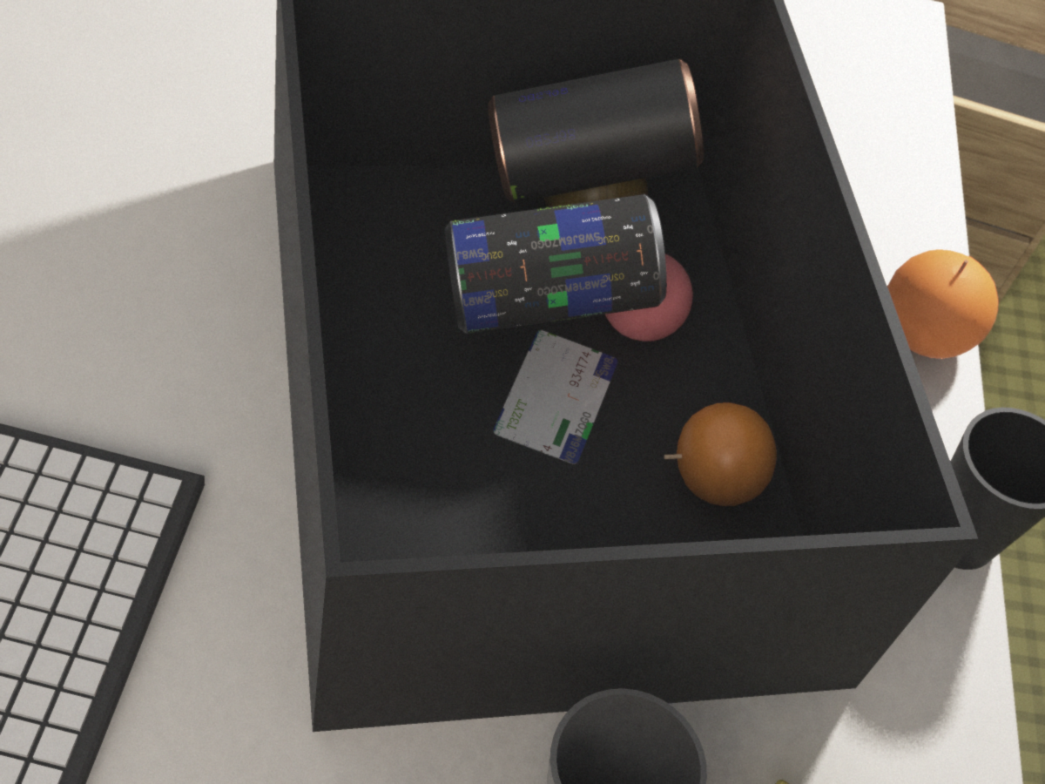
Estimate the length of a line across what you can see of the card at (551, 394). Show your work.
True span ≈ 5.3 cm
Endpoints: (516, 380), (596, 412)
Span in the image = √((596 − 516)² + (412 − 380)²) = 86 px
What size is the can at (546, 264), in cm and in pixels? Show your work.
True span ≈ 12.1 cm
Endpoints: (450, 278), (663, 249)
Span in the image = √((663 − 450)² + (278 − 249)²) = 215 px
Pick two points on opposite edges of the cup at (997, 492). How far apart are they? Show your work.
True span ≈ 8.7 cm
Endpoints: (997, 408), (997, 555)
Span in the image = 555 − 408 = 147 px
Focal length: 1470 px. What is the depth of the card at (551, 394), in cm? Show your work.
Distance from the camera = focal length × true span / span in the image = 1470 × 5.3 / 86 = 90.6 cm
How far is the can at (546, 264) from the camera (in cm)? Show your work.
Distance from the camera = focal length × true span / span in the image = 1470 × 12.1 / 215 = 82.7 cm
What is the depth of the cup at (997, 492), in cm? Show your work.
Distance from the camera = focal length × true span / span in the image = 1470 × 8.7 / 147 = 87.0 cm
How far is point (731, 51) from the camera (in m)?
0.944
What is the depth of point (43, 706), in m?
0.724
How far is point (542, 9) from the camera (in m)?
0.892
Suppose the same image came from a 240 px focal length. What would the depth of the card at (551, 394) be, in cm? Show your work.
Distance from the camera = focal length × true span / span in the image = 240 × 5.3 / 86 = 14.8 cm
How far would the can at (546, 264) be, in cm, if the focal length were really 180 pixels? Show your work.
Distance from the camera = focal length × true span / span in the image = 180 × 12.1 / 215 = 10.1 cm
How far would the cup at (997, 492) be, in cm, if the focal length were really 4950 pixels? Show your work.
Distance from the camera = focal length × true span / span in the image = 4950 × 8.7 / 147 = 293.0 cm
